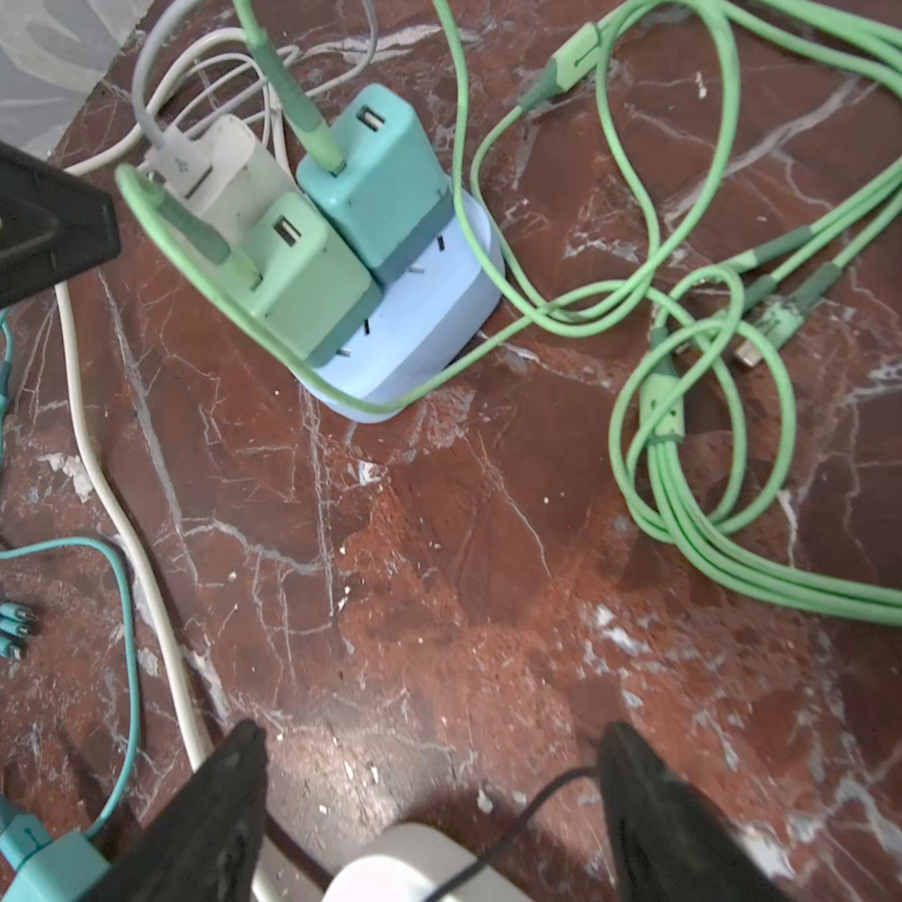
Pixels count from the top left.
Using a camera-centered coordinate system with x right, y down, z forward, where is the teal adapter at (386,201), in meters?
(-0.013, -0.080, 0.173)

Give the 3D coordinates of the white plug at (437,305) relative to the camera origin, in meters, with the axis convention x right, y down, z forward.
(0.004, -0.053, 0.194)

